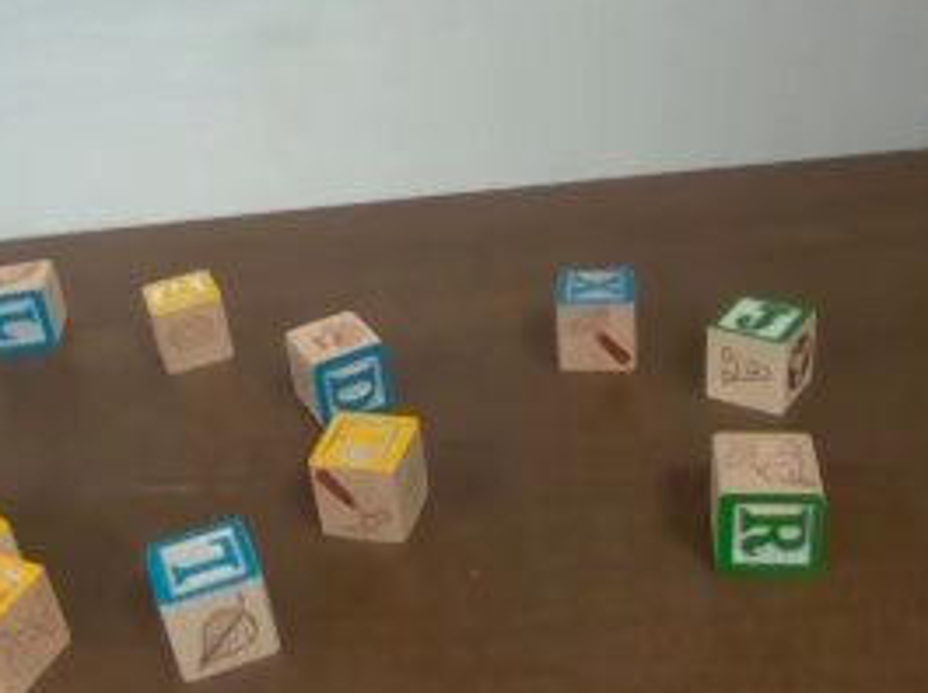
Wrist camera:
Suppose the image were accidentally flipped horizontally. Would the block near <204, 565> then show up to the left or right of the cube near <772, 505>? -> Right
Were the block near <204, 565> swapped with the cube near <772, 505>, would the block near <204, 565> move toward the right side of the frame? -> Yes
